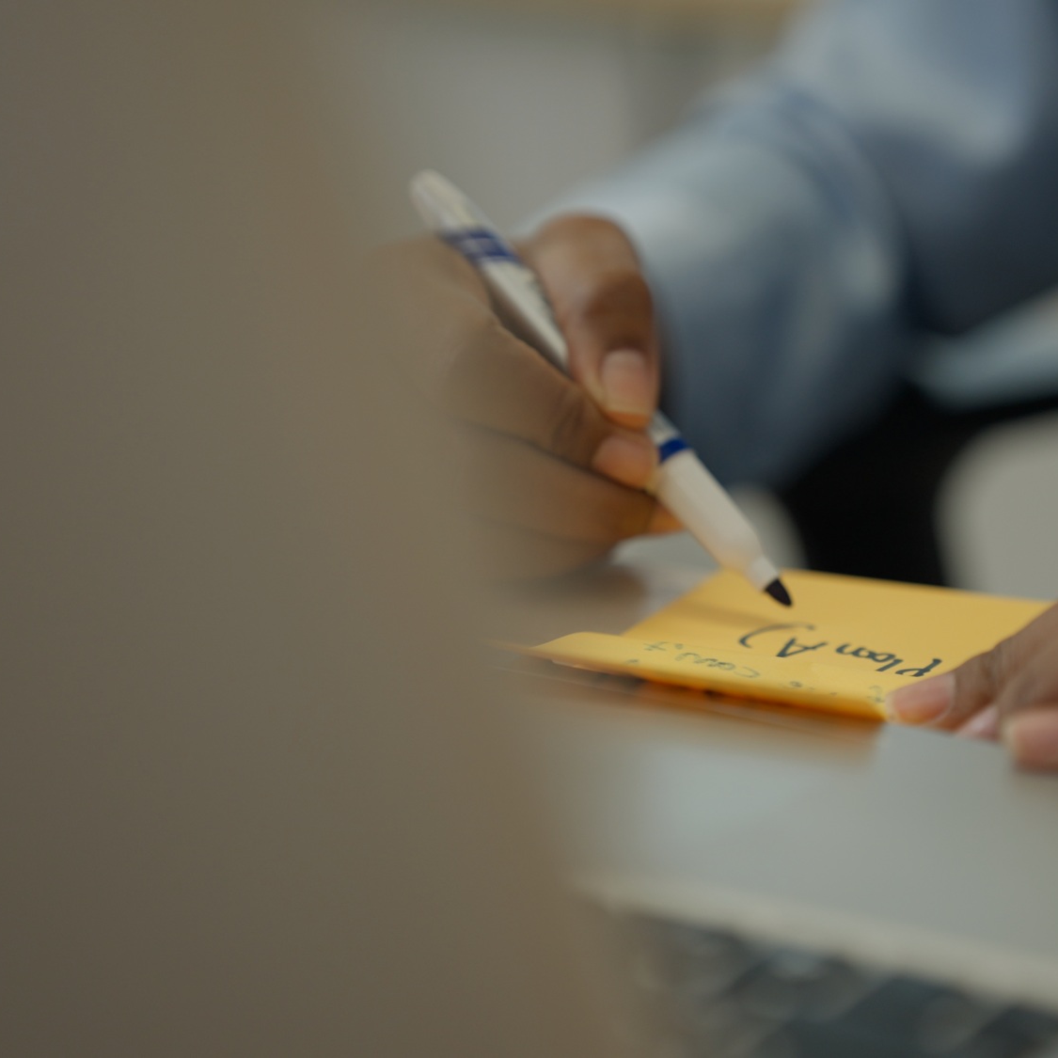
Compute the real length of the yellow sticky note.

about 0.095 m

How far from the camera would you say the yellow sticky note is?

about 0.347 m

